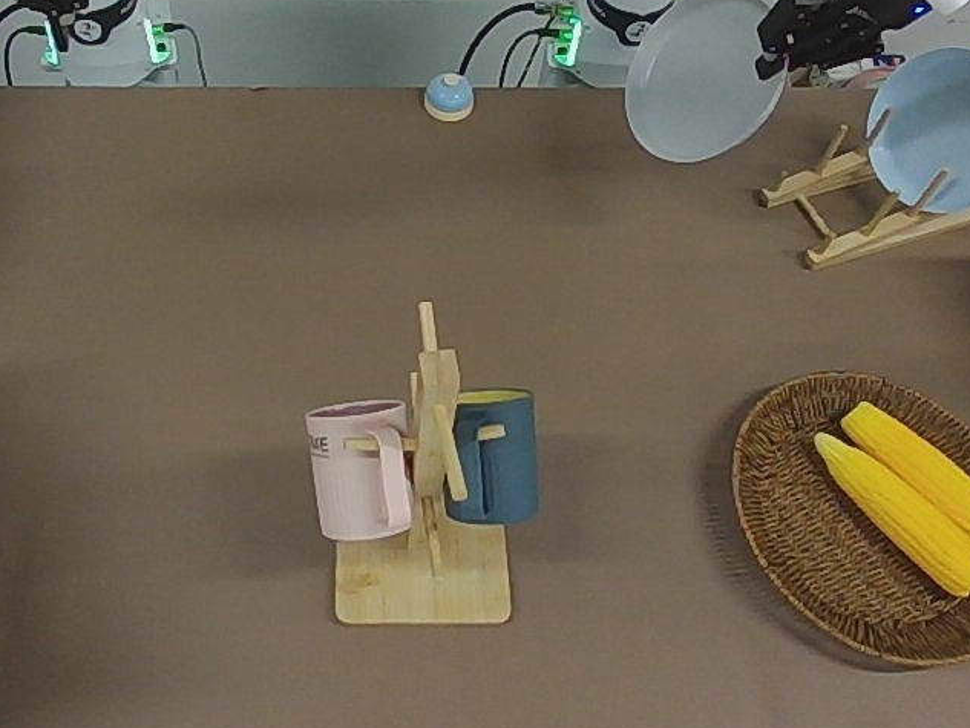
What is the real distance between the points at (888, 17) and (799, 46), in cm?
8.1
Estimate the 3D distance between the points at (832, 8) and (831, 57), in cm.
8.1
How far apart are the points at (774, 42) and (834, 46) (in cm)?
5.6
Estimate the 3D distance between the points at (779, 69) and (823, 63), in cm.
4.0
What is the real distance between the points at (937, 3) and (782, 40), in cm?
14.7
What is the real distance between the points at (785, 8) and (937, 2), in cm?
13.5
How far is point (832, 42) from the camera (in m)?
0.877
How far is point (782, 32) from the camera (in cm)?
86.0
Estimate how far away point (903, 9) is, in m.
0.805
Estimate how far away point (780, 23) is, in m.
0.861
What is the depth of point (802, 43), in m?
0.875
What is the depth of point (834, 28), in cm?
84.9
